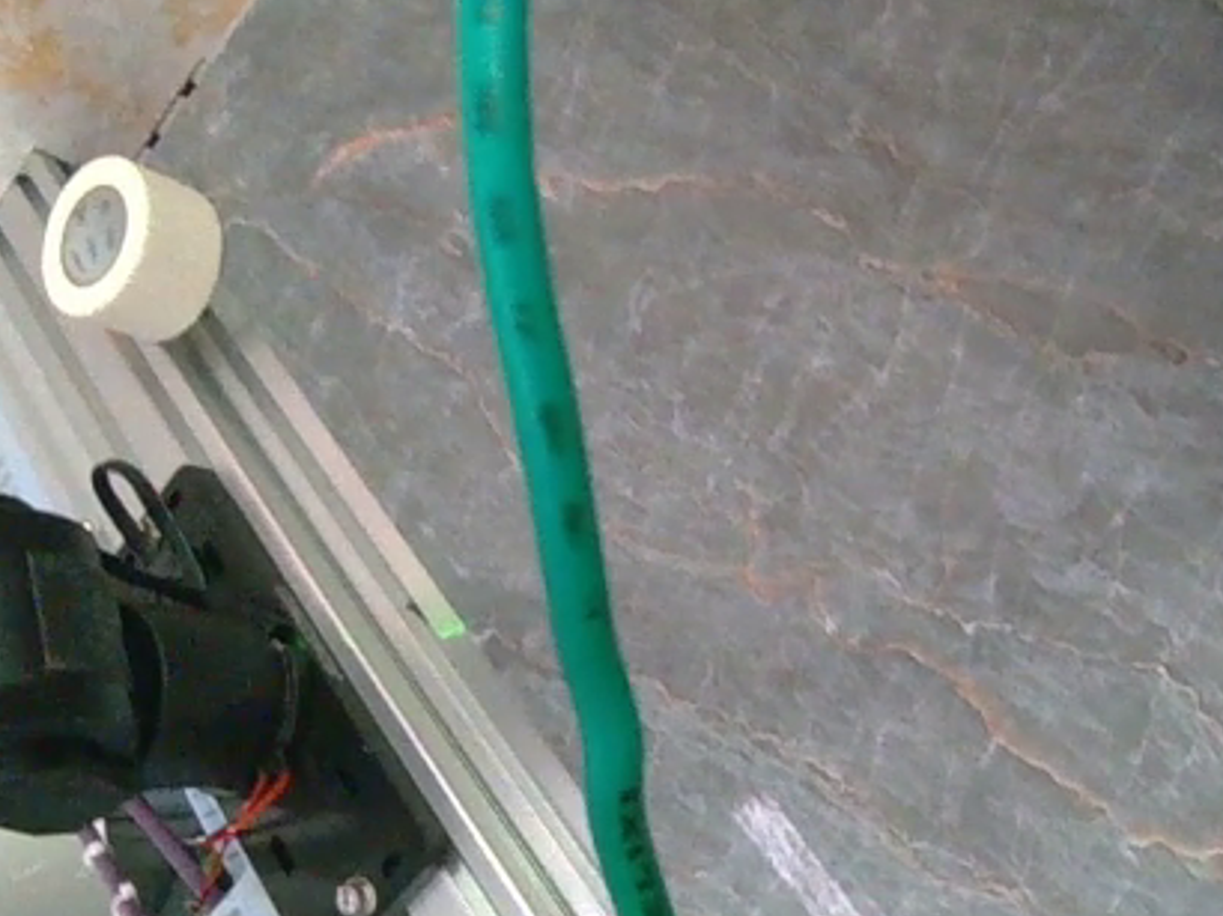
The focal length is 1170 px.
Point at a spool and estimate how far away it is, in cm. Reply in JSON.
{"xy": [135, 240], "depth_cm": 45.1}
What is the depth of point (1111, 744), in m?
0.292
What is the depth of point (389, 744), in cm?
40.2
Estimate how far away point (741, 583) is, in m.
0.347
